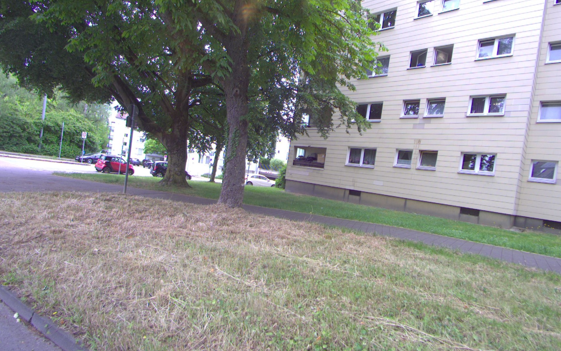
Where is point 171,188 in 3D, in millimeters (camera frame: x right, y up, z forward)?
(-5111, -582, 14198)

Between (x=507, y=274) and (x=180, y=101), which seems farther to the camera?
(x=180, y=101)

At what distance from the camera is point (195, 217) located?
638 centimetres

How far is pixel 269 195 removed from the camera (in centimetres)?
1742

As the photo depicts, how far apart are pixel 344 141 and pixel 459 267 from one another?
14.6 metres

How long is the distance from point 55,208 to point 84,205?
0.82 metres

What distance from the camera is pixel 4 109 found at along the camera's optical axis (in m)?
33.4

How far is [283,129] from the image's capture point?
1835 cm

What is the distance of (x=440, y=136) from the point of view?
50.7ft

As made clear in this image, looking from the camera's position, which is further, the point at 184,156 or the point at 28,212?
the point at 184,156

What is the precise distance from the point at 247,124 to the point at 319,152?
15.4m

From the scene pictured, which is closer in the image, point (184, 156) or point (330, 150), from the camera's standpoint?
point (184, 156)

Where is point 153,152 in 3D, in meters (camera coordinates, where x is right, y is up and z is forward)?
(-26.92, 4.70, 64.57)

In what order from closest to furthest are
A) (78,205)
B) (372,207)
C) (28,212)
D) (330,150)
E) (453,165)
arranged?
(28,212) < (78,205) < (453,165) < (372,207) < (330,150)

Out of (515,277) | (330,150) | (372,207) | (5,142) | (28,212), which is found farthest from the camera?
(5,142)

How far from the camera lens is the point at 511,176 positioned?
13332mm

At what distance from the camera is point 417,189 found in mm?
15964

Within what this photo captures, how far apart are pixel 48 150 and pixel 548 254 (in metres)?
45.5

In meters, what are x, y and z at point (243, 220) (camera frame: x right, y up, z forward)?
(-0.82, -0.97, 6.72)

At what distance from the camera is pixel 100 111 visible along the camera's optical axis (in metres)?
45.4

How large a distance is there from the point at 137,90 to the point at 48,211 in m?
11.2

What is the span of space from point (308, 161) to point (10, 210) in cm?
1792

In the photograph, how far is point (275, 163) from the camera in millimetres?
51724
